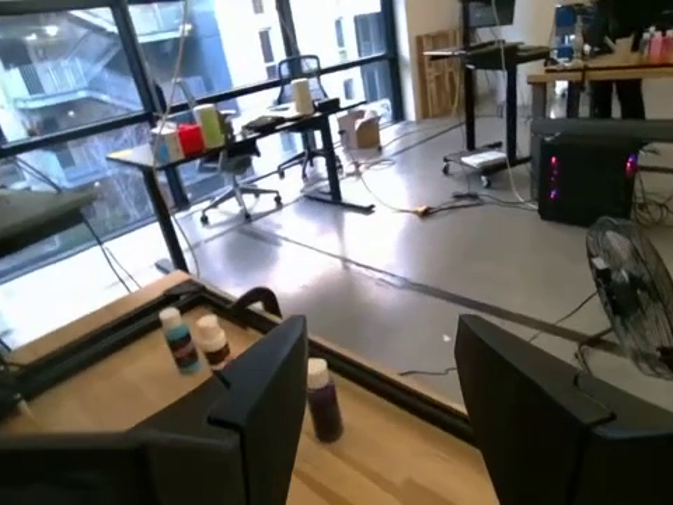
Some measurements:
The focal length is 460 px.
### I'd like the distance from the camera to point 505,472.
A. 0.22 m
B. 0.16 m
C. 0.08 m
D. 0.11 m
C

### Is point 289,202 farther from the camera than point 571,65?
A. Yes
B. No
A

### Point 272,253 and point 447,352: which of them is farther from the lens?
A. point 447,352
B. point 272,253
B

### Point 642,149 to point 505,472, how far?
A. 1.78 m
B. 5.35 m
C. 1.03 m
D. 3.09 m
D

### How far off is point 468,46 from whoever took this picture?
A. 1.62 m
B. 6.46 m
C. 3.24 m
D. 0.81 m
C

